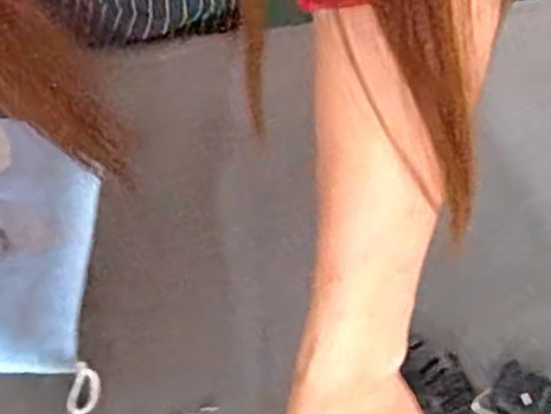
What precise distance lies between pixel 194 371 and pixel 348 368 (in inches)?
5.57

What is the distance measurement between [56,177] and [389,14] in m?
0.251

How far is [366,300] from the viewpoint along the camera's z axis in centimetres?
33.4

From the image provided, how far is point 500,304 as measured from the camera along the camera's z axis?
19.09 inches

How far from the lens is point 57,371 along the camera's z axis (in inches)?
17.21

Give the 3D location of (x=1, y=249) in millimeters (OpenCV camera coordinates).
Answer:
(-168, 26, 452)

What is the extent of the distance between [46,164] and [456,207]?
255mm

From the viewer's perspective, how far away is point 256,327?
462mm

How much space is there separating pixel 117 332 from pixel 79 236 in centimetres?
6.5

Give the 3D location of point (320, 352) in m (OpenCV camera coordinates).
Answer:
(0.021, 0.068, 0.350)

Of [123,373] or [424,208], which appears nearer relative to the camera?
[424,208]

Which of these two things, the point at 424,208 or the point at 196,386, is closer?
the point at 424,208

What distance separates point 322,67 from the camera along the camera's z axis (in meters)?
0.325

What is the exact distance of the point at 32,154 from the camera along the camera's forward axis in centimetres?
46.7

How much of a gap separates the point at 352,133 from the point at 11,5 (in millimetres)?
249

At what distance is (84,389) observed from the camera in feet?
1.477

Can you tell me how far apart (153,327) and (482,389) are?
207 millimetres

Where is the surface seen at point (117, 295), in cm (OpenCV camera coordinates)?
(-10.0, 5.6, 46.9)

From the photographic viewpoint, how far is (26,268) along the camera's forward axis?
450 millimetres

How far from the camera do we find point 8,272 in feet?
1.470
